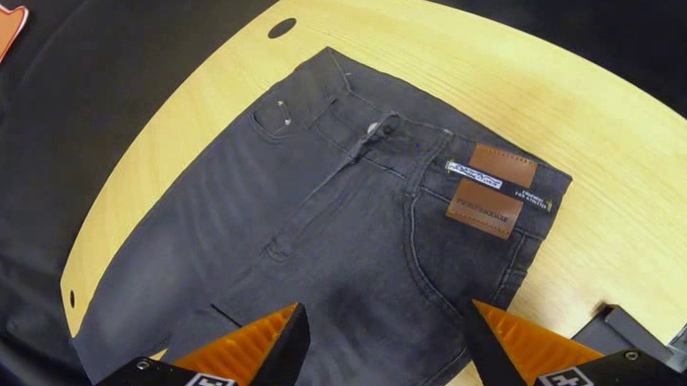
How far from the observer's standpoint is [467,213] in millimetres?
180

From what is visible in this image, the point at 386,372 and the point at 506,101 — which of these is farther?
the point at 506,101

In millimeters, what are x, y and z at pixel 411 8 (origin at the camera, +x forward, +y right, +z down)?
(334, 84, -279)

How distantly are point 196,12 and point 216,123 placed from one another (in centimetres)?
29.0

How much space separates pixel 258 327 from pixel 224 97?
1.284 ft

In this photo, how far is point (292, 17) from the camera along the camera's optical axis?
0.449 metres

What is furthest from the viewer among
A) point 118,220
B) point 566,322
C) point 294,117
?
point 118,220

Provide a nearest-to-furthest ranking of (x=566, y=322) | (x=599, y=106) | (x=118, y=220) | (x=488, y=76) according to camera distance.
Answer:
(x=566, y=322) < (x=599, y=106) < (x=488, y=76) < (x=118, y=220)

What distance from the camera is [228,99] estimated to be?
404 mm

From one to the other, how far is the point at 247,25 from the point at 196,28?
4.27 inches

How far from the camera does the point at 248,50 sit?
457 mm

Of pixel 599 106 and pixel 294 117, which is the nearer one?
pixel 599 106

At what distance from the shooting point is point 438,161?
202 mm

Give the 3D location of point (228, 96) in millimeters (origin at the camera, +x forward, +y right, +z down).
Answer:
(409, -171, -156)

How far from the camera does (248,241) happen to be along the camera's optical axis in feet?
0.875

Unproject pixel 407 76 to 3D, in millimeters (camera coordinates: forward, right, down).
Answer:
(282, 61, -132)

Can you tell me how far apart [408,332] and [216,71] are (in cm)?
52.9

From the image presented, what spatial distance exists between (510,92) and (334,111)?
0.525ft

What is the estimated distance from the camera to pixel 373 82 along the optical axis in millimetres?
275

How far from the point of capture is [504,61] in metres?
0.243

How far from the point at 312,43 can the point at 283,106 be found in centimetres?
14.2

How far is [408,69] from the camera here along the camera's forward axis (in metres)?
0.285

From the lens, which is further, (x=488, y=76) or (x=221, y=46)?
(x=221, y=46)
